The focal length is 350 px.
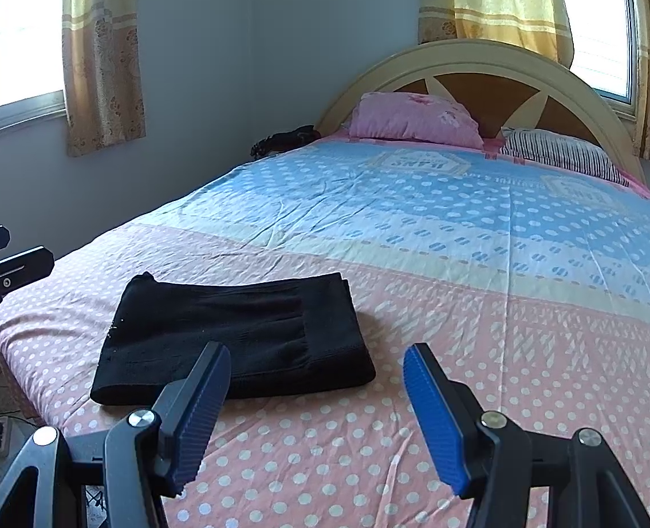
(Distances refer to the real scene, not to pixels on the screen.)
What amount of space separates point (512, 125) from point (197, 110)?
1676 mm

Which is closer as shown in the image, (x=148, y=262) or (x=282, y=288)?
(x=282, y=288)

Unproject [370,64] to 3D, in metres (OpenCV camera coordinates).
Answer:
(0.267, -1.130, 1.751)

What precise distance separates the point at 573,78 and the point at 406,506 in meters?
1.94

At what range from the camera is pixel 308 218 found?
26.97 inches

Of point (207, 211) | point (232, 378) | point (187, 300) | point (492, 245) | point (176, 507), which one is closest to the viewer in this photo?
point (176, 507)

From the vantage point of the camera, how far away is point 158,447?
0.220 feet

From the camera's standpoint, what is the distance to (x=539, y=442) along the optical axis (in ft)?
0.22

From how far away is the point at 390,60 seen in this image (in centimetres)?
165.7

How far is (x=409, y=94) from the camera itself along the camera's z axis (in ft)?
4.74

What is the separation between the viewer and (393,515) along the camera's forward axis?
0.665 feet

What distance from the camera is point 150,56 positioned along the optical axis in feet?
4.28

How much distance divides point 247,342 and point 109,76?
4.281ft

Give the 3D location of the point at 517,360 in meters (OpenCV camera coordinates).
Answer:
(0.210, 0.106, 0.331)

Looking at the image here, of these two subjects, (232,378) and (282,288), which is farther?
(282,288)

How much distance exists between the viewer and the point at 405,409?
29.2 cm

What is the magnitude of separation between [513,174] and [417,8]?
3.908 ft

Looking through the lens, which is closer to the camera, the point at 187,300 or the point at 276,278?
the point at 187,300

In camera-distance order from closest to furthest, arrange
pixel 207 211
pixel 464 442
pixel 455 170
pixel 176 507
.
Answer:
pixel 464 442 → pixel 176 507 → pixel 207 211 → pixel 455 170

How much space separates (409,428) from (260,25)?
236.3 cm

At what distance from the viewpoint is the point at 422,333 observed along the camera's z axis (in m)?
0.39

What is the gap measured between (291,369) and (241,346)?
0.06m

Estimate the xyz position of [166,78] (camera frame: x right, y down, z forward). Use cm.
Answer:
(-77.9, -91.9, 143.2)
